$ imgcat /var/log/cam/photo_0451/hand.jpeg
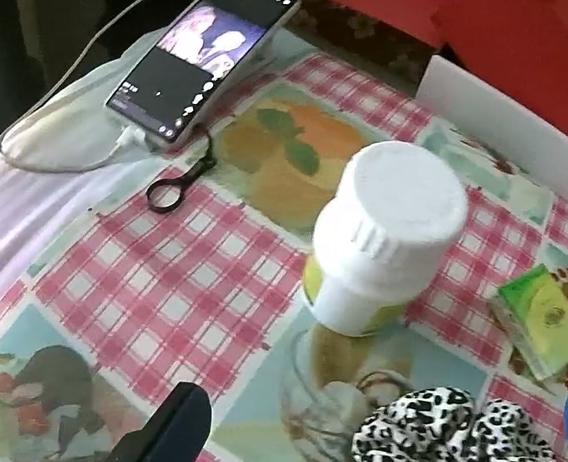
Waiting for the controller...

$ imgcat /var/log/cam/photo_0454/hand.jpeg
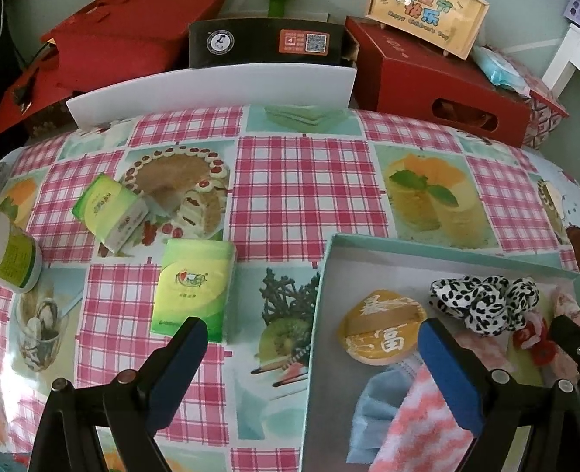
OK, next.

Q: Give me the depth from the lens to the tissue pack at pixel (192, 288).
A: 0.148 metres
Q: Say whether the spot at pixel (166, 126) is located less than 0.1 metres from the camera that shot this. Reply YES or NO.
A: NO
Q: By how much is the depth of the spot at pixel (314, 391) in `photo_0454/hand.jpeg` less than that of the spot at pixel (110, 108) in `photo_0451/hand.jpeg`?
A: 0.149 metres
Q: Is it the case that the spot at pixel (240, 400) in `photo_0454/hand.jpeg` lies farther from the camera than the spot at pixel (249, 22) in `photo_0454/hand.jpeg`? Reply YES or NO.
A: NO
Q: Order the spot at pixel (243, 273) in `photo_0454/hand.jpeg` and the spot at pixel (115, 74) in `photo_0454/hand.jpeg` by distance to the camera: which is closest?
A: the spot at pixel (243, 273) in `photo_0454/hand.jpeg`
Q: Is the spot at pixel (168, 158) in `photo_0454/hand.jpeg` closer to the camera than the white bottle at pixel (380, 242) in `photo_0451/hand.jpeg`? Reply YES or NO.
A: NO
